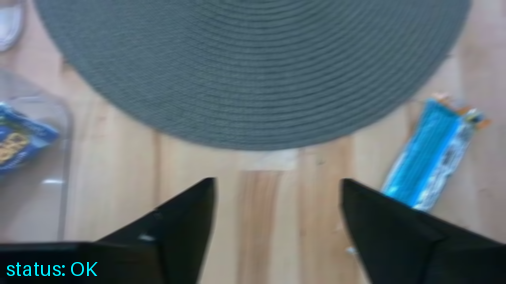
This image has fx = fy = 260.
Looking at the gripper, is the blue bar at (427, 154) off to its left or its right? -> right
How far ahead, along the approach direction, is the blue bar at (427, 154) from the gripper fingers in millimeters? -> 70
